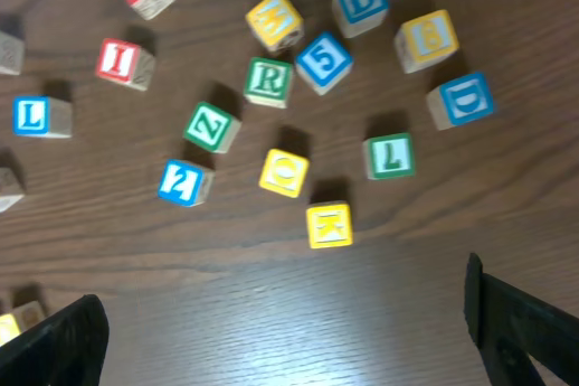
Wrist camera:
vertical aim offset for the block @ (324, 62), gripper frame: up: 1.7 inches
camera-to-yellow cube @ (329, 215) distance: 10.5 inches
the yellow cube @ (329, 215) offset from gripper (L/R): right: 1.5 inches
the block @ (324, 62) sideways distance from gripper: right: 1.4 inches
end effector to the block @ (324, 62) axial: 8.0 inches
